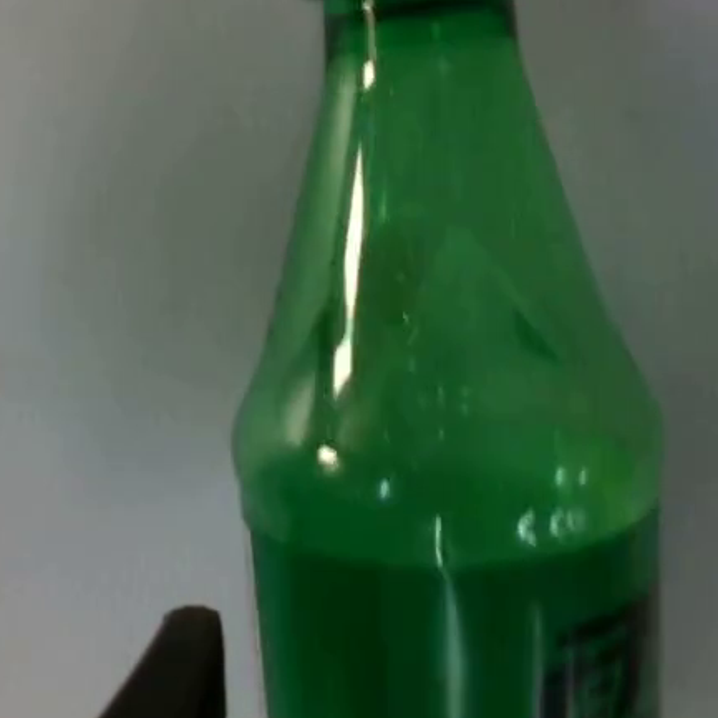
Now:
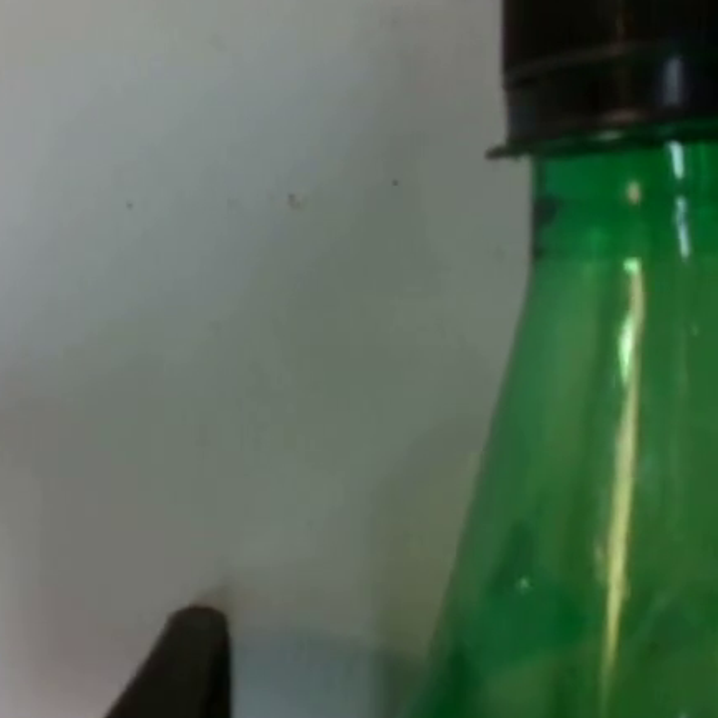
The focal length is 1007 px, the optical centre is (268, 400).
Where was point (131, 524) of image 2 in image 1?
[131, 258]
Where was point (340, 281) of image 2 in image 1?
[273, 77]
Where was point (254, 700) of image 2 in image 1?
[221, 389]
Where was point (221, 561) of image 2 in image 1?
[195, 286]
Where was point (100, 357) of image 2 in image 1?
[106, 135]
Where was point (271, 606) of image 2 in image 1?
[231, 320]
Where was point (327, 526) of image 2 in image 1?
[269, 261]
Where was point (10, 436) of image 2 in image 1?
[47, 193]
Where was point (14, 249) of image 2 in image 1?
[45, 57]
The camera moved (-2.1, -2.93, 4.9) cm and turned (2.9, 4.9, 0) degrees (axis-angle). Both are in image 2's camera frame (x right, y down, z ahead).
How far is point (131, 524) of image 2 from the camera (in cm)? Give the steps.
Match in image 1: (131, 258)
Lens distortion: small
Corrected for the turn = (131, 258) rotated by (-2.9, -4.9, 0) degrees = (43, 308)
Parallax in y = 308 - 524 = -216 px
Pixels from centre = 308 - 400 = -92 px
Depth = (focal length * move down - pixels from centre * move ahead) / parallax = (1007 * (-2.93) - (-92) * 4.9) / (-216) = (-2950.51 - (-450.8)) / (-216) = -2499.71 / (-216) = 11.6 cm
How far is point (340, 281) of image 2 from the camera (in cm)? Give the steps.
Match in image 1: (273, 77)
Lens distortion: small
Corrected for the turn = (273, 77) rotated by (-2.9, -4.9, 0) degrees = (187, 131)
Parallax in x = 187 - 340 = -153 px
Pixels from centre = 187 - 268 = -81 px
Depth = (focal length * move right - pixels from centre * move ahead) / parallax = (1007 * (-2.1) - (-81) * 4.9) / (-153) = (-2114.7 - (-396.9)) / (-153) = -1717.8 / (-153) = 11.2 cm
